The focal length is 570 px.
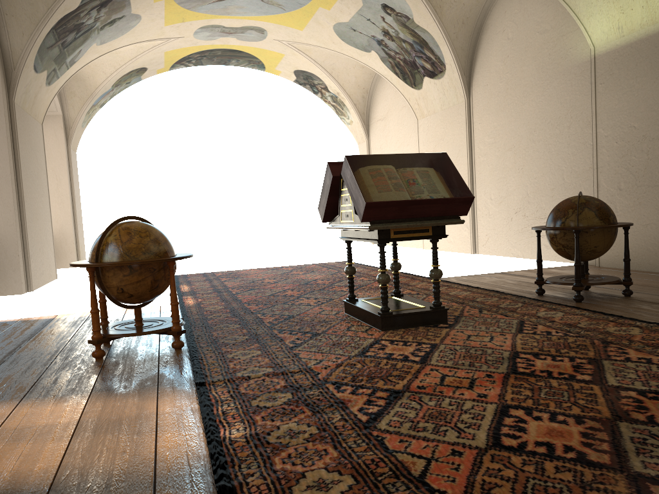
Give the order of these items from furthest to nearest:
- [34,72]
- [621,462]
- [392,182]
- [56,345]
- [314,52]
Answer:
[314,52]
[34,72]
[56,345]
[392,182]
[621,462]

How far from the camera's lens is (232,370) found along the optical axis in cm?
497

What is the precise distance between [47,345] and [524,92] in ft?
36.9

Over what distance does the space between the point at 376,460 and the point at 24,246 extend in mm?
11972

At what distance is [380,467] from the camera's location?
2.93 metres

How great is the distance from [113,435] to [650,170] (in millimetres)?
9653

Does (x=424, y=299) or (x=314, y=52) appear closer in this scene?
(x=424, y=299)

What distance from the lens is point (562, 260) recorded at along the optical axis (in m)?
12.3

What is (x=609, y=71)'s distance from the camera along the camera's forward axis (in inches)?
416

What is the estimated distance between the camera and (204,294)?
10198 millimetres

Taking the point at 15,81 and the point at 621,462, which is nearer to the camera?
the point at 621,462

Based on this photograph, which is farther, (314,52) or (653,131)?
(314,52)

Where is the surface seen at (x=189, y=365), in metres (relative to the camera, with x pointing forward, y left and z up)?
(5.33, 1.31, -1.00)

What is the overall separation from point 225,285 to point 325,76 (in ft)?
41.3

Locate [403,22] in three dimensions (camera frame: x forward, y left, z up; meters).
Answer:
(15.19, -1.98, 6.29)

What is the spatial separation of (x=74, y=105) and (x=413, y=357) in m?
18.3

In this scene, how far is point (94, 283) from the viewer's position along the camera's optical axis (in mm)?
5762

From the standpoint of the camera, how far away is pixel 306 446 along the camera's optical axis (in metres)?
3.25

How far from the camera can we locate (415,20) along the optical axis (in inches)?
583

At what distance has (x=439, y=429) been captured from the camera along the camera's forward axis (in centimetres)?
338

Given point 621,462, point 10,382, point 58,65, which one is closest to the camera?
point 621,462

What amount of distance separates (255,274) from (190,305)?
426 centimetres

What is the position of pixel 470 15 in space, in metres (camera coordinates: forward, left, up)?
(14.34, -3.53, 6.12)
